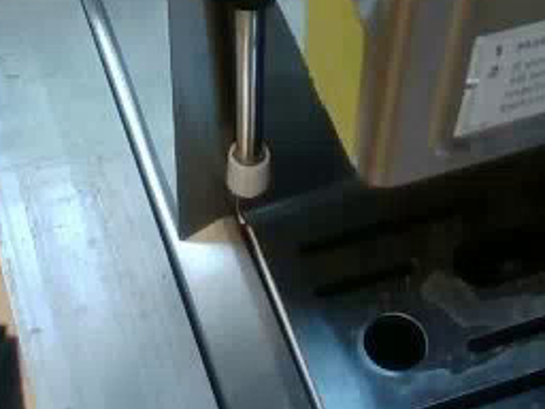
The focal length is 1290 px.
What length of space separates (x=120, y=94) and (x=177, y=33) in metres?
0.108

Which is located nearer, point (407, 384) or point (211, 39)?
point (211, 39)

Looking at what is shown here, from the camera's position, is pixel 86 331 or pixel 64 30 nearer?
pixel 86 331

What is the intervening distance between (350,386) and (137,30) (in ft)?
0.416

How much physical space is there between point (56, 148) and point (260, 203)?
0.247 ft

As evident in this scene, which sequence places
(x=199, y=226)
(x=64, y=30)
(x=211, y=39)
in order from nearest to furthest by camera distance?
1. (x=211, y=39)
2. (x=199, y=226)
3. (x=64, y=30)

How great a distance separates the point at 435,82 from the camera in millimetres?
194

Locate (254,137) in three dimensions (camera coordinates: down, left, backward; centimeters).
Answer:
(-1.9, 0.5, -37.1)

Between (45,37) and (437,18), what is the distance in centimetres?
30.2

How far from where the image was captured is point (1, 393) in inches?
4.37

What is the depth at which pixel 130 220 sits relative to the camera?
419mm

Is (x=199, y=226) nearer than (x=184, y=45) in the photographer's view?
No

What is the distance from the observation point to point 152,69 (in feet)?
1.272

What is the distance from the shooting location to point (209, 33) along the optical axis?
1.127 ft

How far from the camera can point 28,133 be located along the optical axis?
439 mm

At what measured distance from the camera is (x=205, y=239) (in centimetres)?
41.3

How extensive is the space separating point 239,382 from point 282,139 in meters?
0.073

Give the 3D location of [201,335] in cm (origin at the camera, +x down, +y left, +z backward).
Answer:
(4.0, 2.2, -39.8)

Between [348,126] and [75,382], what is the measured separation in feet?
0.652

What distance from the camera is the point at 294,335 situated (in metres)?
0.391

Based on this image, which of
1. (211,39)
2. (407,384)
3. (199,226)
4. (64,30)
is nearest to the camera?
(211,39)

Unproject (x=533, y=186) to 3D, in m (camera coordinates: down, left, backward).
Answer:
(-0.006, -0.086, -0.424)

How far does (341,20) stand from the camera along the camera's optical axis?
201 mm
